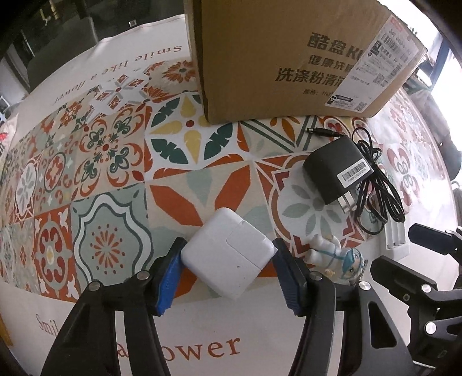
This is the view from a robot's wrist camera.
Q: how far away is the large cardboard box from the camera in this shot
A: 3.5 inches
B: 6.5 inches
C: 12.2 inches
A: A
Q: Does a 3 inches opening suffice to grasp the white square charger block across its width?
A: Yes
B: No
A: A
Q: Tell me the distance between the small figurine @ 345,264 and the large cardboard box @ 265,57.
A: 2.9 inches
B: 6.0 inches
C: 2.0 inches
D: 4.2 inches
A: B
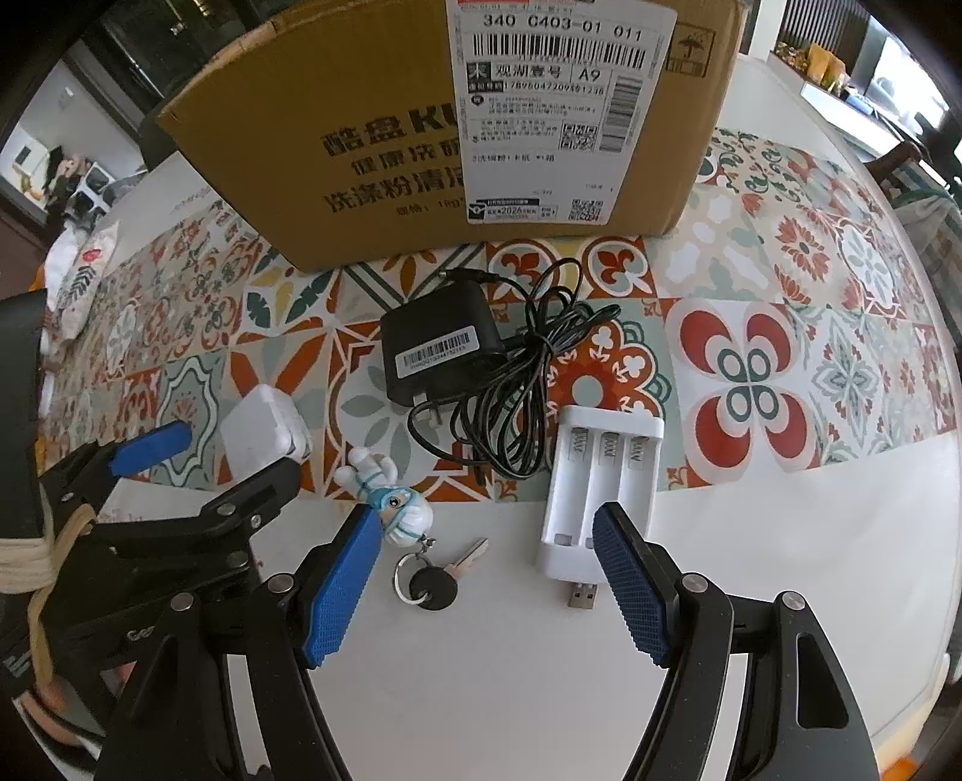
Q: how far away is the white battery holder @ 606,451 from the camera in this shot
A: 6.2 inches
B: 11.7 inches
A: A
Q: Does a 0.92 inches opening suffice to grasp the adapter @ 442,343 across its width?
A: No
B: Yes
A: A
Q: Tell me the distance between the white battery holder @ 606,451 and the adapter @ 442,343.
A: 3.4 inches
B: 1.2 inches
C: 2.4 inches
D: 1.7 inches
A: A
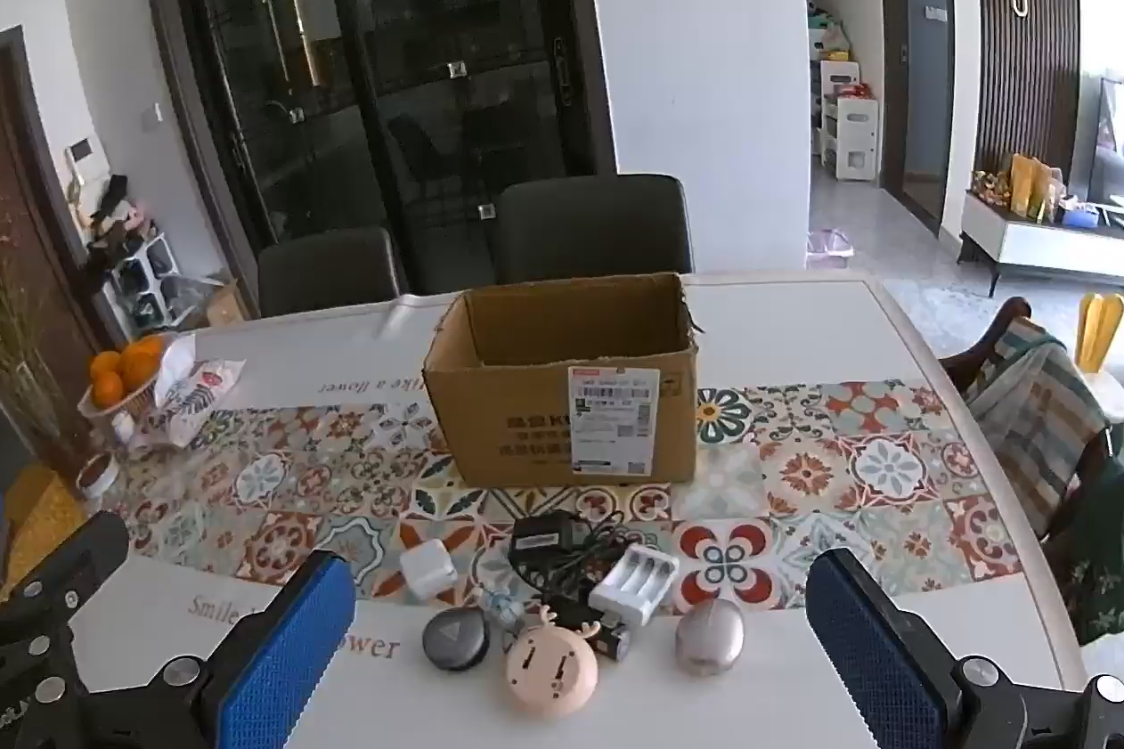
Q: how far away is the white charger cube @ 429,571 from the camera in this shot
A: 79.2 inches
B: 17.5 inches
C: 29.0 inches
D: 47.9 inches
A: B
Q: Does a 20 inches opening suffice to grasp the cardboard box @ 528,422 across its width?
A: No
B: Yes
A: B
Q: Tell me the distance between the cardboard box @ 528,422 and the pink round gadget @ 553,671.
A: 3.8 inches
B: 12.7 inches
C: 8.5 inches
D: 5.7 inches
A: C
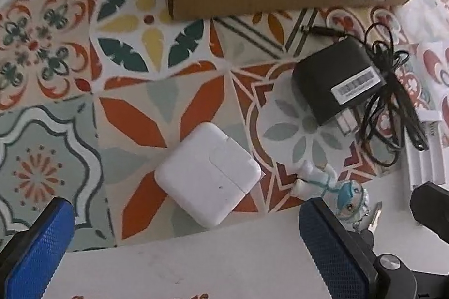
Q: how far away is the white square charger block from the camera in this shot
A: 5.9 inches
B: 2.8 inches
A: A
Q: Tell me the distance between the small figurine @ 315,182 and the white square charger block @ 207,173.
A: 2.7 inches
B: 1.6 inches
A: A
